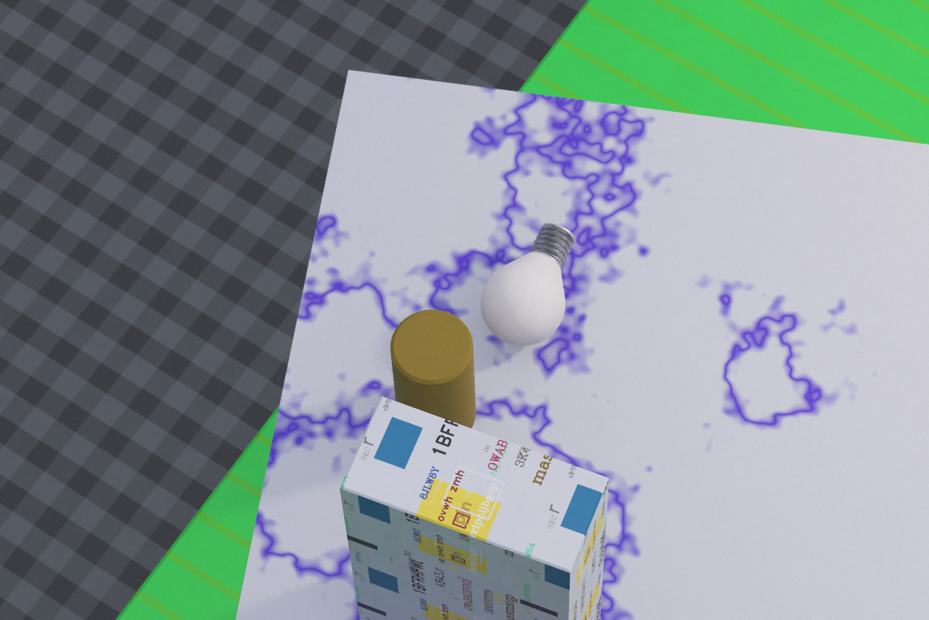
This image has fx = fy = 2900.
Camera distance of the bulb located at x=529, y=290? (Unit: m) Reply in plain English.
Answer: I'd estimate 1.27 metres.
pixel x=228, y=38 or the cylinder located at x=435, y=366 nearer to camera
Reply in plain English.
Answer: The cylinder located at x=435, y=366 is closest.
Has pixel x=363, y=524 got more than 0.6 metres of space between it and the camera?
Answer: Yes.
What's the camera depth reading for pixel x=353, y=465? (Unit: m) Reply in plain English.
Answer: Roughly 1.10 metres from the viewpoint.
